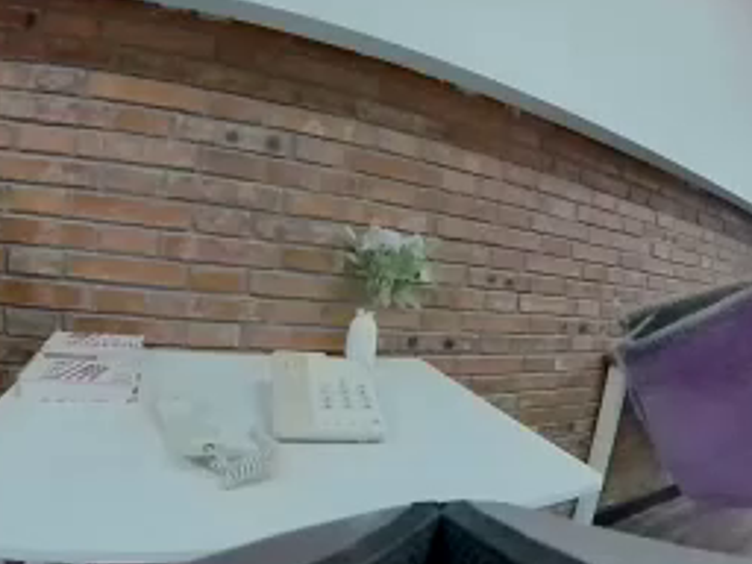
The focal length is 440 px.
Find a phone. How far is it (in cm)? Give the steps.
Pixel: (318, 398)
Edge pixels: (274, 398), (377, 398)
Size in pixels = 377 − 274 = 103 px
Physical size ≈ 15.0 cm
Distance from the camera = focal length × physical size ÷ size in pixels = 440 × 15.0 ÷ 103 = 64.1 cm
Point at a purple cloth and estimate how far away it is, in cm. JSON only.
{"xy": [697, 356], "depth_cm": 19.3}
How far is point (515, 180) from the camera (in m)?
1.184
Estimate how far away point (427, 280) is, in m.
1.010
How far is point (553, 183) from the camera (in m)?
1.254
